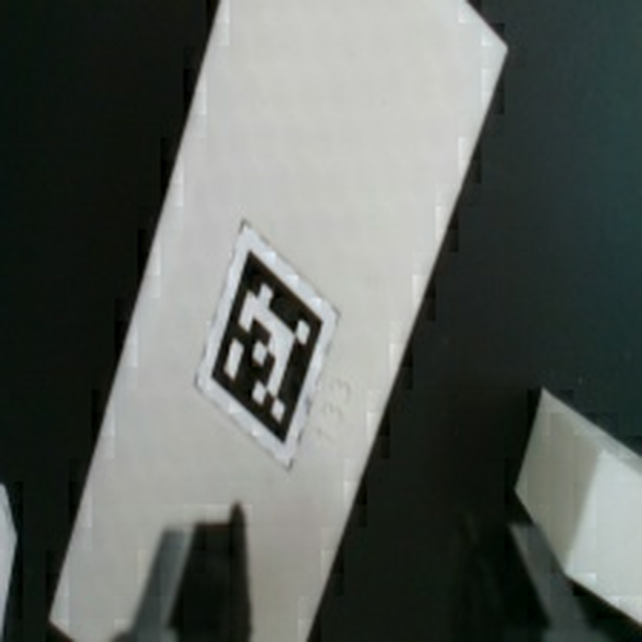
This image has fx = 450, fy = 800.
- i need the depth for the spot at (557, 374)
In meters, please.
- 0.142 meters.
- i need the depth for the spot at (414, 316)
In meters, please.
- 0.107 meters.
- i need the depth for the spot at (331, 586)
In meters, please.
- 0.147 meters.
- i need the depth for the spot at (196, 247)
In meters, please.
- 0.104 meters.
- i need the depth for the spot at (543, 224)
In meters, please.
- 0.137 meters.
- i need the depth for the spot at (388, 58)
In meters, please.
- 0.101 meters.
